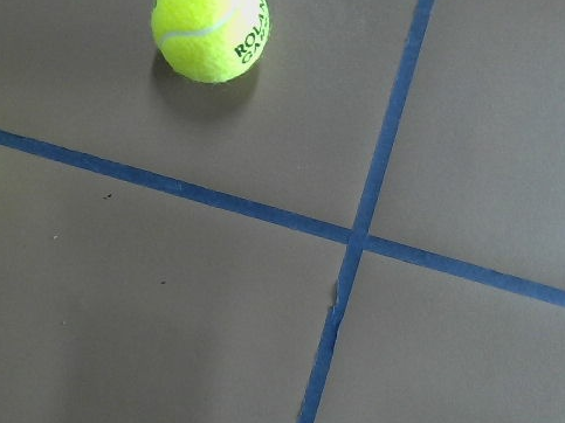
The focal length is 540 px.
Question: Report the point-to-point distance between the spot at pixel column 220, row 242 and the spot at pixel column 514, row 33. (in inches)
Answer: 9.1

Question: Give me the depth of the spot at pixel column 184, row 174. (in inches)
Answer: 13.5

Question: What depth does the camera see the spot at pixel column 220, row 242 at (inches)?
Answer: 13.4

Question: From where this photo was taken, how far away is the spot at pixel column 153, row 367 (inches)?
Answer: 13.2

Question: does the spot at pixel column 514, row 33 sit further than 18 inches away from the lens
Yes or no?
Answer: No.

Question: Depth of the spot at pixel column 454, row 312 from the viewer (inches)?
Answer: 13.6

